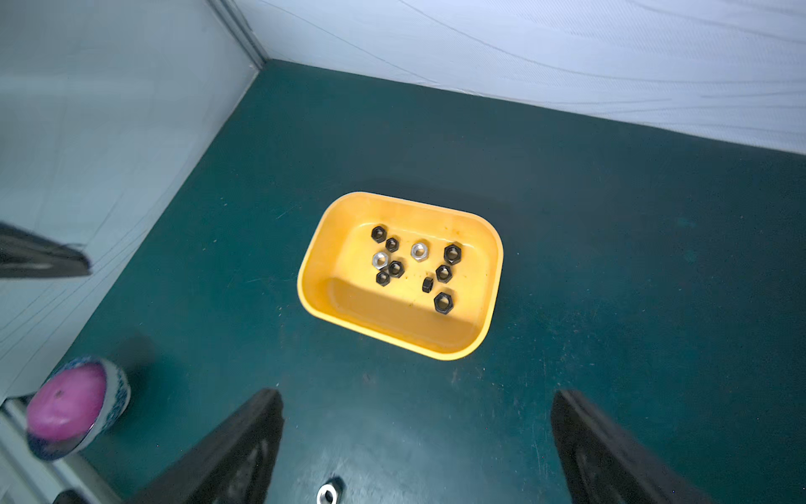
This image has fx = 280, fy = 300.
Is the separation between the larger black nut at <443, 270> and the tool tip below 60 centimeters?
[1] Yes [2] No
[1]
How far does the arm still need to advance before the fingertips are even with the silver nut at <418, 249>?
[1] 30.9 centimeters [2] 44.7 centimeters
[1]
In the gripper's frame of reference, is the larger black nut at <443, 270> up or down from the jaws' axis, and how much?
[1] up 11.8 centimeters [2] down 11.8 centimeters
[2]
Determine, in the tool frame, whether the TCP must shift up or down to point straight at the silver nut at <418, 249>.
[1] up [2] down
[2]
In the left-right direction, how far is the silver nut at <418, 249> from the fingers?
right 0.7 centimeters
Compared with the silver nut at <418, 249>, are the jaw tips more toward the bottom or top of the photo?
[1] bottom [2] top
[1]
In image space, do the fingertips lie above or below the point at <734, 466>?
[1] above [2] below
[1]
